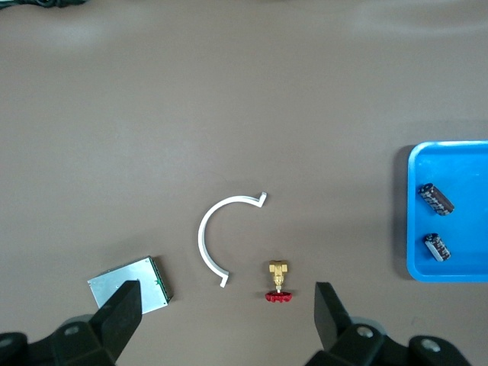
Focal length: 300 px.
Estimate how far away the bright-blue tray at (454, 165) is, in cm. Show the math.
Actual span: about 26.0 cm
Edges: (447, 142), (447, 281)
Apparent span = 281 - 142 = 139 px
Depth = focal length * actual span / apparent span = 300 * 26.0 / 139 = 56.1 cm
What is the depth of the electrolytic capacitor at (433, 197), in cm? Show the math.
Actual span: about 6.7 cm
Edges: (422, 186), (449, 213)
Apparent span = sqrt((449 - 422)^2 + (213 - 186)^2) = 38 px
Depth = focal length * actual span / apparent span = 300 * 6.7 / 38 = 52.9 cm
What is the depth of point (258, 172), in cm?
57.9
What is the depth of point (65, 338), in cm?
10.0
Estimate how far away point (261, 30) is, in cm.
56.4
